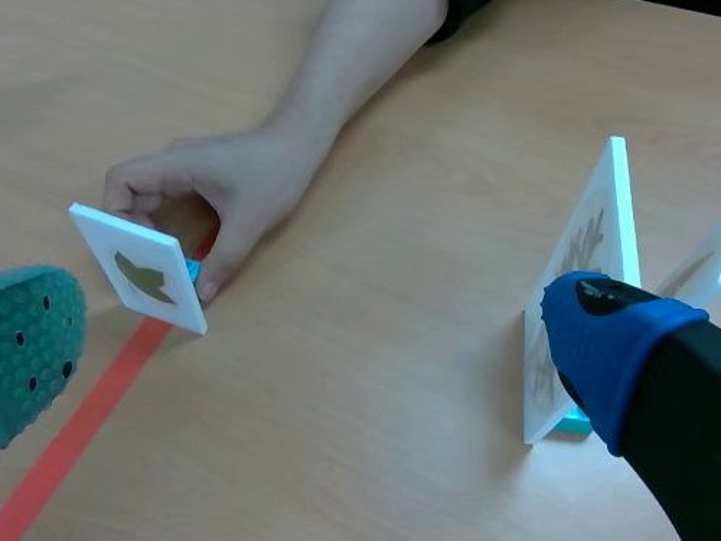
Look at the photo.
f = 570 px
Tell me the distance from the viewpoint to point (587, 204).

25.1 cm

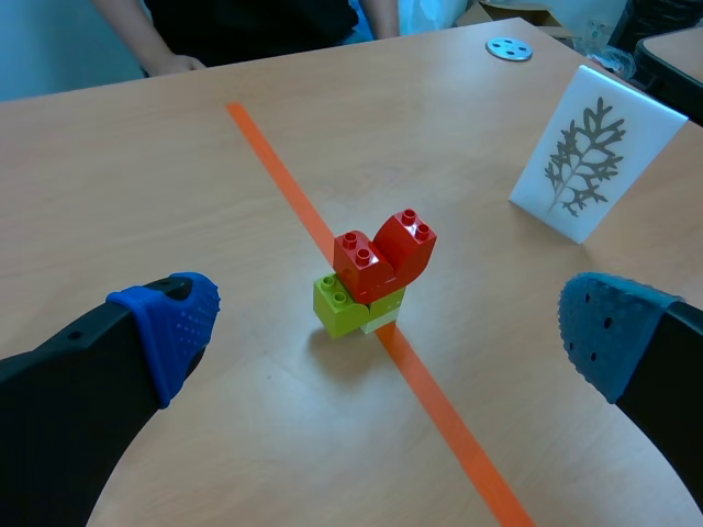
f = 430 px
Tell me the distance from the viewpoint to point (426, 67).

65.3 cm

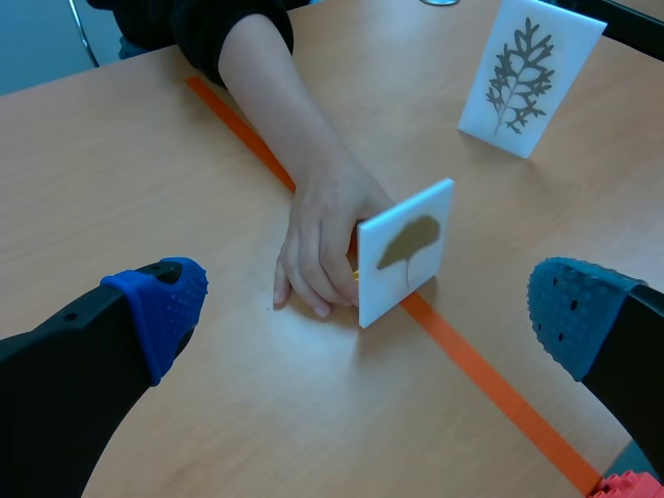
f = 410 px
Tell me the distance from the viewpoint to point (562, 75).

39.2 cm

